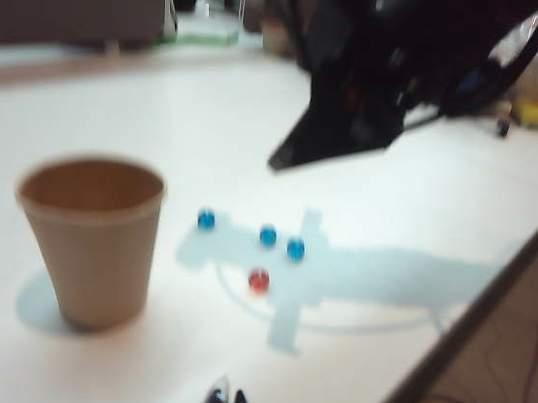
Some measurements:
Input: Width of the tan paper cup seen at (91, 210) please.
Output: 6.6 cm
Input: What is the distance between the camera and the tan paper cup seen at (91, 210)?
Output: 28.4 cm
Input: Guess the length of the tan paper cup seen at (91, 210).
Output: 10.2 cm
